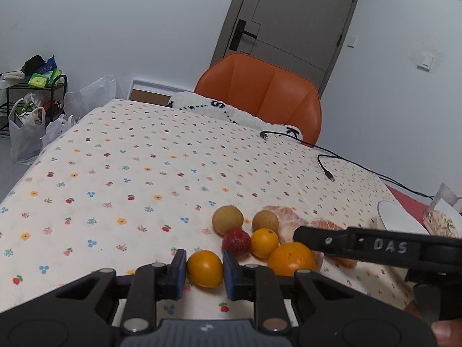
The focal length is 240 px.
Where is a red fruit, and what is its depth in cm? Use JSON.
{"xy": [235, 241], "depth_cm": 18.0}
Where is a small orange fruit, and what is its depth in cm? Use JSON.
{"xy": [292, 257], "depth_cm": 16.3}
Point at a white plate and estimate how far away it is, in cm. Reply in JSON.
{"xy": [393, 218], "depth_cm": 30.8}
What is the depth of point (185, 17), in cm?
120.8
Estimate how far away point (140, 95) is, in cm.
142.7
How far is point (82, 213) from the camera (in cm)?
17.5
